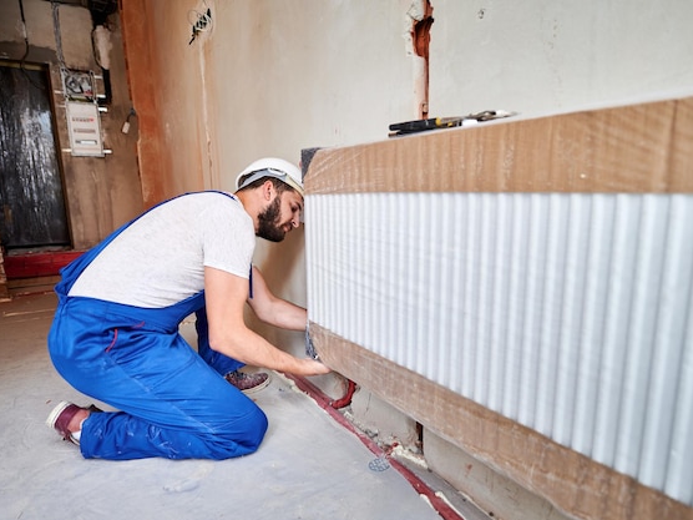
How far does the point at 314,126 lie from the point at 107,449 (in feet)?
3.63

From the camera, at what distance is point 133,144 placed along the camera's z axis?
4107mm

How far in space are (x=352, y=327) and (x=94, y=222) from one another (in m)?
3.99

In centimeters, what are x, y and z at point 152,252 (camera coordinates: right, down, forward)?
(-55, -2, 122)

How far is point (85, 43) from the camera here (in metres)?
3.85

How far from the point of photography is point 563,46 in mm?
663

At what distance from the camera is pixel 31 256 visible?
145 inches

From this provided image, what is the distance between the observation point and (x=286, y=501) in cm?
100

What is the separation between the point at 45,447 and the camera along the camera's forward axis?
4.14 feet

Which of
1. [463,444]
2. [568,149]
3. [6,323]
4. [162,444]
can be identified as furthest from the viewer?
[6,323]

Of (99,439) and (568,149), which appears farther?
(99,439)

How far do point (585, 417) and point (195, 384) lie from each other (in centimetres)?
102

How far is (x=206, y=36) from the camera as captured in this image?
2.05 metres

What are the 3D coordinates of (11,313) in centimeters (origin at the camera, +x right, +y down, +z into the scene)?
(-220, 35, 282)

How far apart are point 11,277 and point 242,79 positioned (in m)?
3.18

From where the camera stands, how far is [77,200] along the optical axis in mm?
3933

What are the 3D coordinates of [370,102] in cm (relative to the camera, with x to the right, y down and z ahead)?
(6, -41, 110)

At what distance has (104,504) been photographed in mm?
1010

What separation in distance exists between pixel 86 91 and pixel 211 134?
2502 millimetres

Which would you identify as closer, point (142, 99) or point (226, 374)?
point (226, 374)

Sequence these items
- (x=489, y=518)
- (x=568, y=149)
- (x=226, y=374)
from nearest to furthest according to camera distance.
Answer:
(x=568, y=149), (x=489, y=518), (x=226, y=374)

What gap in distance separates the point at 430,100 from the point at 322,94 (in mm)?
461

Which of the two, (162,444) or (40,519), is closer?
(40,519)
